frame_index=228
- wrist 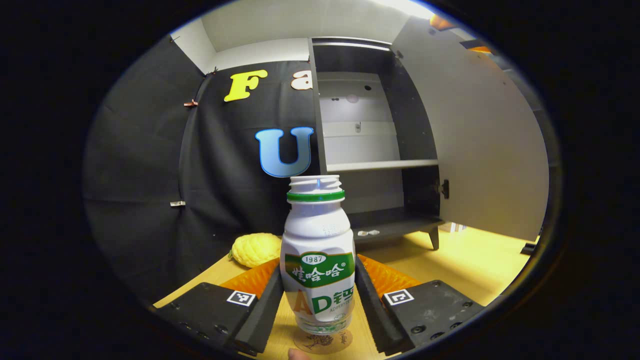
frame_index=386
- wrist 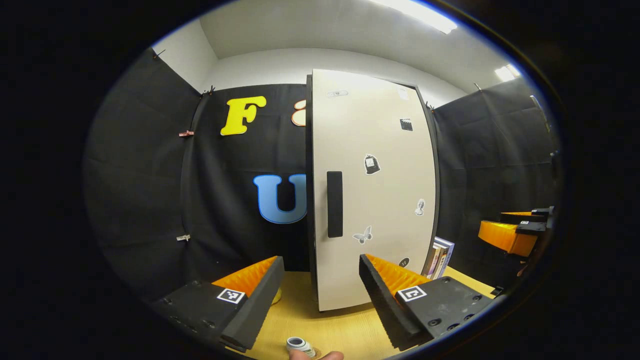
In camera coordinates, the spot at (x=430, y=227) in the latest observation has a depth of 350 millimetres.
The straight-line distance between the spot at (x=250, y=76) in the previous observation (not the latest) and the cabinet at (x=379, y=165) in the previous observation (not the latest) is 1092 millimetres.
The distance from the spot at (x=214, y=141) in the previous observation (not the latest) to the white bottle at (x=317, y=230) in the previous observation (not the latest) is 931 millimetres.
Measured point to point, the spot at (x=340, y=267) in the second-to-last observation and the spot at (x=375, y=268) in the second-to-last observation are 40 millimetres apart.
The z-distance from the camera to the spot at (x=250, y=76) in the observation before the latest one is 806 millimetres.
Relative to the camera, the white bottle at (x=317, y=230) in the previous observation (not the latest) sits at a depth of 97 millimetres.
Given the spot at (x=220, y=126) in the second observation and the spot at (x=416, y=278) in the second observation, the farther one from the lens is the spot at (x=220, y=126) in the second observation.
